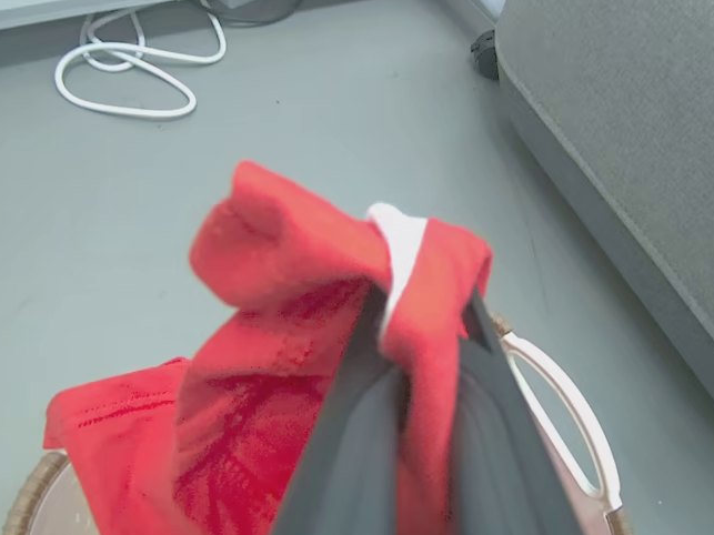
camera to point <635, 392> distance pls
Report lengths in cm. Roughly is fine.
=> Roughly 49 centimetres from the viewpoint.
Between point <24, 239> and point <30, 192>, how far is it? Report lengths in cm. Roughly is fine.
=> Best guess: 5 centimetres.
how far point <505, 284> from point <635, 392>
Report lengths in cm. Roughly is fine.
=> Straight line: 16 centimetres.
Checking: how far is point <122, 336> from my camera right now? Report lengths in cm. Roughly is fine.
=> Approximately 49 centimetres.
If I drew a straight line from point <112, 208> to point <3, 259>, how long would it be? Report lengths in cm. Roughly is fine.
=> Best guess: 10 centimetres.
